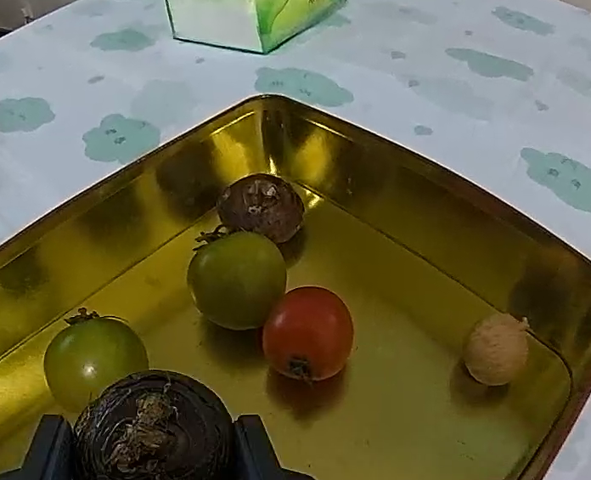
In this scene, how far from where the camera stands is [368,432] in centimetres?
16.8

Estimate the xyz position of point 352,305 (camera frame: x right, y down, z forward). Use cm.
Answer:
(2.3, 2.5, 20.5)

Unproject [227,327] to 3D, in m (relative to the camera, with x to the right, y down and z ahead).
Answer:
(-0.025, 0.032, 0.189)

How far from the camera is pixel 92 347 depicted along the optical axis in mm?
155

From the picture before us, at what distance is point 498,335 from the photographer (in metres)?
0.168

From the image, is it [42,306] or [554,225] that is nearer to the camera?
[42,306]

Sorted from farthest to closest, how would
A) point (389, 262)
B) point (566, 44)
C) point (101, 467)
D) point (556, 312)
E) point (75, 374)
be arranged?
point (566, 44), point (389, 262), point (556, 312), point (75, 374), point (101, 467)

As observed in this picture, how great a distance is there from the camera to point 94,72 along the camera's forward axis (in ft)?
1.227

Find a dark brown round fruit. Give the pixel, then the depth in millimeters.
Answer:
(153,459), 95 millimeters

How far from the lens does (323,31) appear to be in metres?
0.400

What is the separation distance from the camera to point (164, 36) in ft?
1.355

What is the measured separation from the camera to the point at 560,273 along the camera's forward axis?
0.544 feet

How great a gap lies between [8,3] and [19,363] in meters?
2.139

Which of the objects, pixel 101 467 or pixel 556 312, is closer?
pixel 101 467

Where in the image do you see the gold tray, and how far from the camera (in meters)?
[408, 443], 0.165 meters

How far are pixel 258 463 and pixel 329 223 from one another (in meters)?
0.154

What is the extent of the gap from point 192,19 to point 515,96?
245 millimetres

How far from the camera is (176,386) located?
10.8 cm

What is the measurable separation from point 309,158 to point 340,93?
0.363 feet
